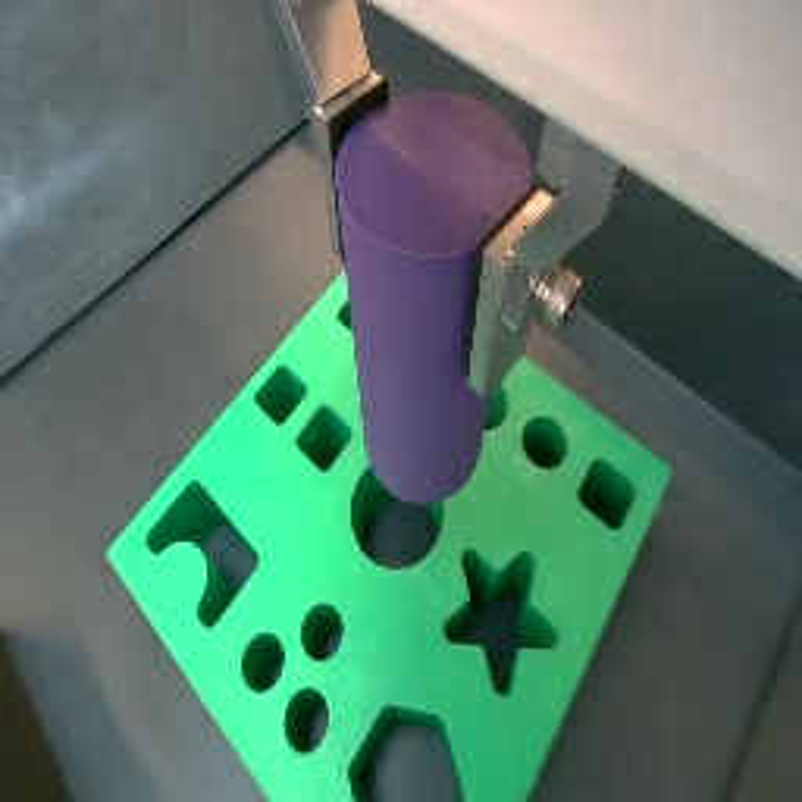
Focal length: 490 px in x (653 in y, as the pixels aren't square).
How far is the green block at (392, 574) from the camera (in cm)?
25.0
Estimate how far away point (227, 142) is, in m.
0.477
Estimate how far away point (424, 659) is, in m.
0.242
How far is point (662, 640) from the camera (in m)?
0.285
